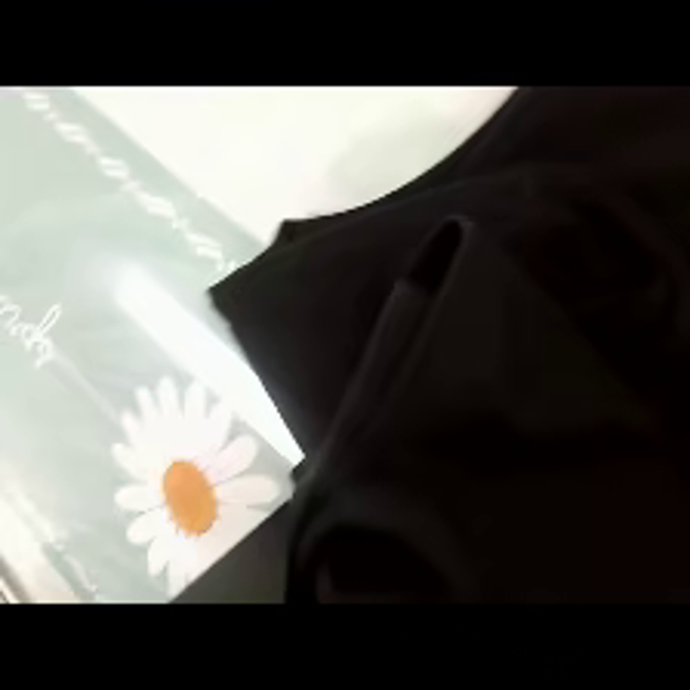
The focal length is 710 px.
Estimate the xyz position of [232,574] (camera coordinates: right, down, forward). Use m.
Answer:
(-0.014, 0.039, 0.144)

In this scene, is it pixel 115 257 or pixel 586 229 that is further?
pixel 115 257

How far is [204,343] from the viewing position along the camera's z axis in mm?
321

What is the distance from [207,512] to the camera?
13.62 inches

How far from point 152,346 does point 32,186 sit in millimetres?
116

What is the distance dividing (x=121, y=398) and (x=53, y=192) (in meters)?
0.113

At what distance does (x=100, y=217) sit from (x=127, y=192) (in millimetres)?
25

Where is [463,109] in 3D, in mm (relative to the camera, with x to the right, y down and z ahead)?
(52, -86, 223)

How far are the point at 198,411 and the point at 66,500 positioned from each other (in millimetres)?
137

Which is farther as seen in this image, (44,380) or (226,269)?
(44,380)

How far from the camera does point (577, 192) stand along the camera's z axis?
0.681 ft

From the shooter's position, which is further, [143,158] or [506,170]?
[143,158]

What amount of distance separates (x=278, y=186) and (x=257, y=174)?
0.48 inches

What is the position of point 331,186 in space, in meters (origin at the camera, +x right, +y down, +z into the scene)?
(0.012, -0.073, 0.261)

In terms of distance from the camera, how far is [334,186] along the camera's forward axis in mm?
260

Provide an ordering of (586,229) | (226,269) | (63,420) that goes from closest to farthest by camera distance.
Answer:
(586,229), (226,269), (63,420)

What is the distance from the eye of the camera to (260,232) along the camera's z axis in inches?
11.32

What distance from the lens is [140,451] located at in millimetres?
368

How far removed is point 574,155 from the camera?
207 mm

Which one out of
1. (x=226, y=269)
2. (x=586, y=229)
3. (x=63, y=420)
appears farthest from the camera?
(x=63, y=420)

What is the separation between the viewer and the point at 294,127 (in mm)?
266

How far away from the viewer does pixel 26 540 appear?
45.4 centimetres

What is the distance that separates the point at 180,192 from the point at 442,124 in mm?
129
